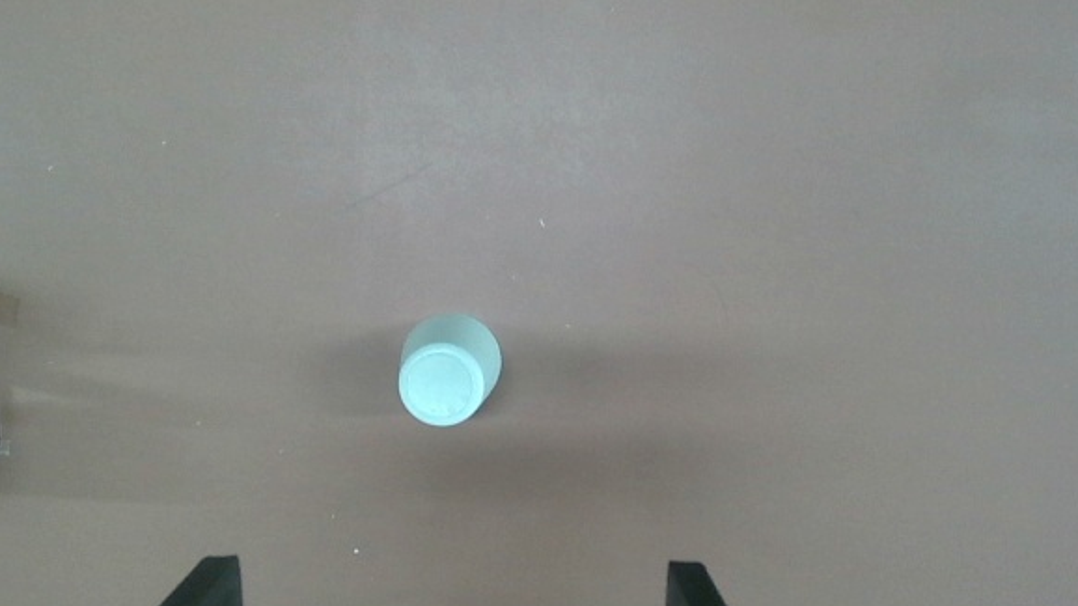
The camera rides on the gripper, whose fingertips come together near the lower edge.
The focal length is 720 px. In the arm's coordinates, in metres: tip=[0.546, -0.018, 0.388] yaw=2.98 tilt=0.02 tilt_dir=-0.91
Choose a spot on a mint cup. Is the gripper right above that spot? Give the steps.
Mint cup: at (452, 371)
Spot straight below the gripper: (497, 341)
Offset right in the picture ~ -0.028 m
Offset up in the picture ~ -0.009 m
Picture right, in the arm's axes = (cos(yaw), sin(yaw)) = (cos(2.98), sin(2.98)) = (-0.987, 0.161)
Picture up, in the arm's axes = (-sin(yaw), cos(yaw)) = (-0.161, -0.987)
Move = offset right * picture right + offset up * picture up = -0.028 * (-0.987, 0.161) + (-0.009) * (-0.161, -0.987) = (0.029, 0.004) m
Goal = tip + move = (0.546, -0.018) + (0.029, 0.004) = (0.575, -0.014) m
Length of the move = sqrt(0.029**2 + 0.004**2) = 0.029 m
Lined up (within 0.02 m)? 0.029 >= 0.02, so no
